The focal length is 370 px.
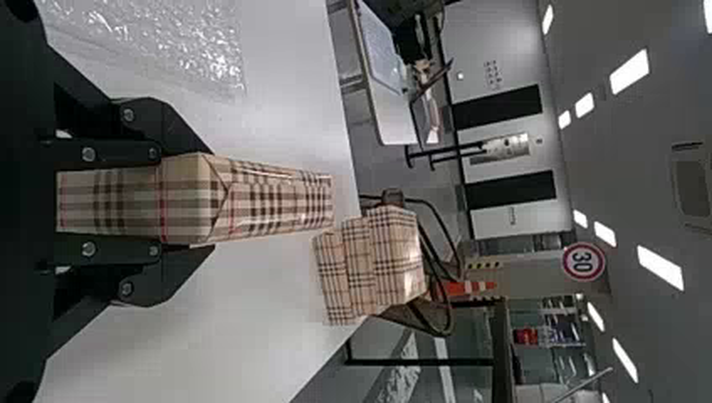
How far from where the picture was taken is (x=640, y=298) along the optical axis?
4993 millimetres

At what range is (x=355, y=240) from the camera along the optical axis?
15.43 inches

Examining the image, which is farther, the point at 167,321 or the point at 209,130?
the point at 209,130

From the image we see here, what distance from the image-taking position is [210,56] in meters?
0.272

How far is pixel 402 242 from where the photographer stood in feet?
1.267

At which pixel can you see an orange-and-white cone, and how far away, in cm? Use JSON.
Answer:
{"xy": [481, 286], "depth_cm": 445.9}

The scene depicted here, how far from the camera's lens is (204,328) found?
253 mm

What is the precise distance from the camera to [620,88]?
4.524 m

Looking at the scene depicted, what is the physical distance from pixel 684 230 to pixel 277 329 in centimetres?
466.5

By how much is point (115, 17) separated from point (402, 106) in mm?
1270

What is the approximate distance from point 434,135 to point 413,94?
0.388 metres

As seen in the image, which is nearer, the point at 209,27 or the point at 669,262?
the point at 209,27

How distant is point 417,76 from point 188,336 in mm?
1714

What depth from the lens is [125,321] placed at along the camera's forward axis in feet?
0.668

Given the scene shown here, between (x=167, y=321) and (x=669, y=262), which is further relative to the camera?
(x=669, y=262)

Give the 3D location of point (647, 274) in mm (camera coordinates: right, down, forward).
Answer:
(3694, 969, 4672)

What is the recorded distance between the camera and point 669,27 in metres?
3.374

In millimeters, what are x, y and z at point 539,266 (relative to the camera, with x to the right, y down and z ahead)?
(3430, 1280, 6990)
